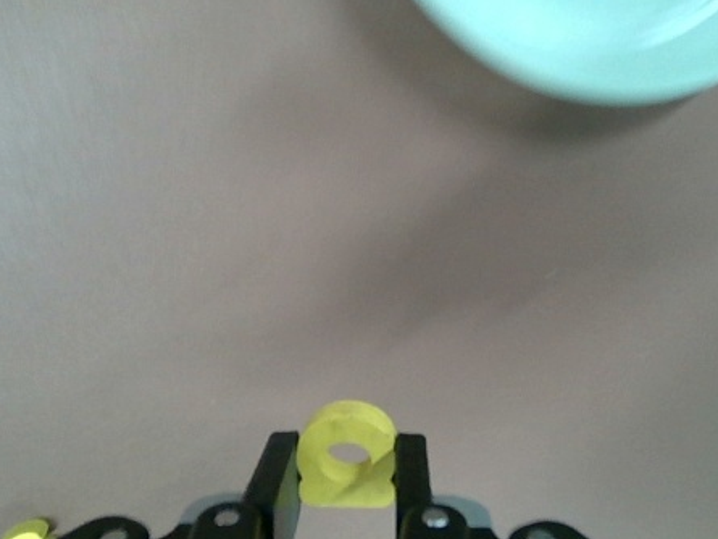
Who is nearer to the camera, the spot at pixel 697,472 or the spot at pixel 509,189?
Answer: the spot at pixel 509,189
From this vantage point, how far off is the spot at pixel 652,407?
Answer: 0.271 m
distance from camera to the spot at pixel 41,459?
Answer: 0.242 m
